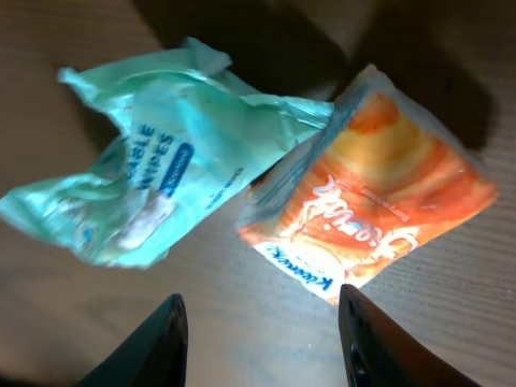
Question: How far does the orange packet at pixel 381,183 sit to either side of the jaws, in cm? No need to be exact. Answer in a sentence.
Answer: The arm's lateral step to align the jaws with the orange packet at pixel 381,183 is 4 centimeters to the right.

Question: How far is the orange packet at pixel 381,183 displaced vertically from the end effector's aim, in the end effector frame, in cm? No need to be exact. Answer in a sentence.
Answer: On the wrist cam picture, the orange packet at pixel 381,183 is away from where the fingers aim, vertically, by 3 centimeters up.

Question: Robot self-check: advance 1 centimeter in gripper direction; still short of the orange packet at pixel 381,183? Yes or no?
Answer: yes

